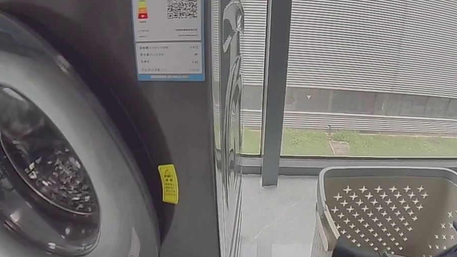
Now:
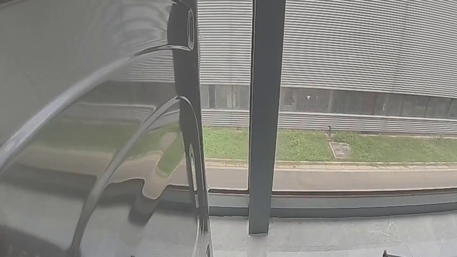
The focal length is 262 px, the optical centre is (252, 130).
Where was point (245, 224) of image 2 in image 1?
[259, 179]
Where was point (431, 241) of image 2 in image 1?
hidden
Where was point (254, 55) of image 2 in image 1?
[270, 44]
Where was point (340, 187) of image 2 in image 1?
[334, 154]
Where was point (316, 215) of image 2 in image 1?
[315, 174]
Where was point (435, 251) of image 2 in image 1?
hidden
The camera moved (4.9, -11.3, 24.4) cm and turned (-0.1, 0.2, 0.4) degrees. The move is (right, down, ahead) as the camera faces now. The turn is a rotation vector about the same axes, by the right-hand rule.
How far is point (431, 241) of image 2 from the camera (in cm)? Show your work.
Match in image 1: hidden, so can't triangulate
Estimated depth ≈ 76.6 cm
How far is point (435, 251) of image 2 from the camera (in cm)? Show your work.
Match in image 1: hidden, so can't triangulate
Estimated depth ≈ 72.5 cm
